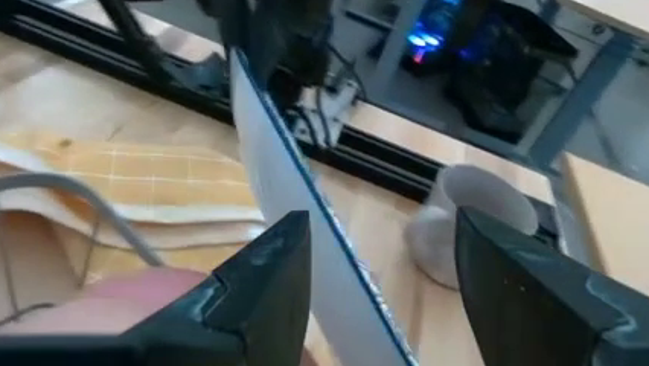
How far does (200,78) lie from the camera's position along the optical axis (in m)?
0.606

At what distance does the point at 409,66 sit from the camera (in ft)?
8.366

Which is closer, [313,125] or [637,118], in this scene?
[313,125]

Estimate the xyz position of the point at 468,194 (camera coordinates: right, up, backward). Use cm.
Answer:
(14.9, -1.1, -51.3)

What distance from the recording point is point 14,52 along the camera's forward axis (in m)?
0.580

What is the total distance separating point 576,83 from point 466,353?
1880 mm

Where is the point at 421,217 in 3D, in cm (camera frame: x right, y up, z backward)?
(9.2, -3.2, -47.0)

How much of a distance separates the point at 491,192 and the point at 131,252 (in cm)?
34.8

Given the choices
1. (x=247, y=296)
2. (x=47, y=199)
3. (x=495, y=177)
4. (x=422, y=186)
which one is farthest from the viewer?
(x=422, y=186)

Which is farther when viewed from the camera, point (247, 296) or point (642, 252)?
point (642, 252)

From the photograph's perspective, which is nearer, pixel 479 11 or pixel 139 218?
pixel 139 218

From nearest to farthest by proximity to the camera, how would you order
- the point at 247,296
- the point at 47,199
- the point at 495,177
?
the point at 247,296, the point at 47,199, the point at 495,177

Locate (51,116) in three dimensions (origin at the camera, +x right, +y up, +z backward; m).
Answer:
(-0.284, 0.069, -0.516)

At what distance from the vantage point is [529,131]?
2325mm

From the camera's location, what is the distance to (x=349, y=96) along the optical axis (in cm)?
68.8

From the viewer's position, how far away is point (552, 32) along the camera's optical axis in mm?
2181

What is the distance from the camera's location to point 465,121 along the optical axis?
7.611 feet

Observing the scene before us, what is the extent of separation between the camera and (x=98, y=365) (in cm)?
3.5

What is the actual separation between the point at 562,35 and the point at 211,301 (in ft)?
8.212

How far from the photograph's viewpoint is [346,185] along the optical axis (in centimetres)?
58.1

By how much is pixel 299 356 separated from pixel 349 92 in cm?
62.3

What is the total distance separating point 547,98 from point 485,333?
7.980 feet
